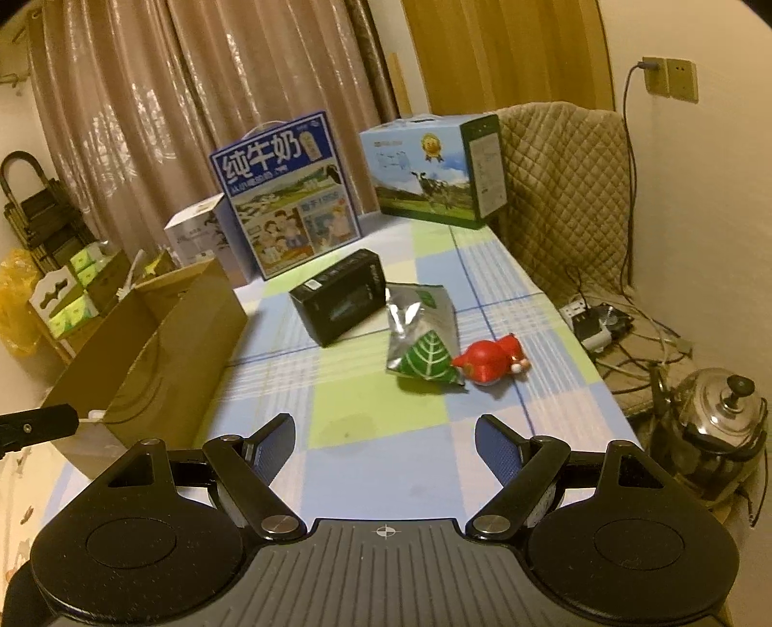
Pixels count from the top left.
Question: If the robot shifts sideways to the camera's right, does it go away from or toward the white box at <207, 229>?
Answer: away from

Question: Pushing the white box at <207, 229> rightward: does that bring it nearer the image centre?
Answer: yes

